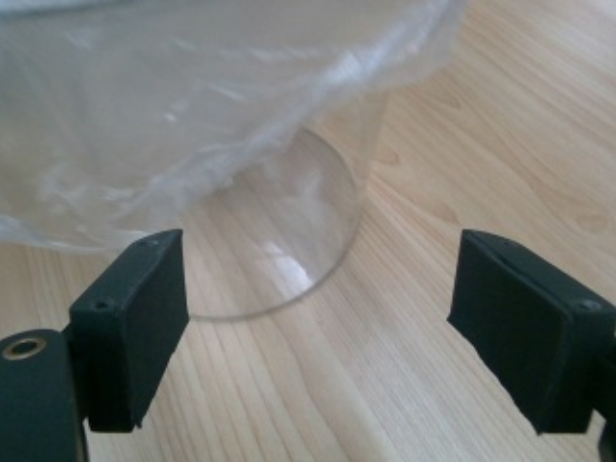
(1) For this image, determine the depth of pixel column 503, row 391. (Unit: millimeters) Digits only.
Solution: 181
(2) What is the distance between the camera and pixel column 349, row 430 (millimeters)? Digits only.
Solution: 174
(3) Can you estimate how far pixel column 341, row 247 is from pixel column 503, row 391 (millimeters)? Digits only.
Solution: 97
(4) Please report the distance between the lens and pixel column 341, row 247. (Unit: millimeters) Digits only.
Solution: 221
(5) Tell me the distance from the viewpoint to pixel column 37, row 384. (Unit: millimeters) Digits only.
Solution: 54
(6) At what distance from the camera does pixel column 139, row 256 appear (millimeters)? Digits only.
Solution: 82
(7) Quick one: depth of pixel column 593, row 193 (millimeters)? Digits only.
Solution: 236
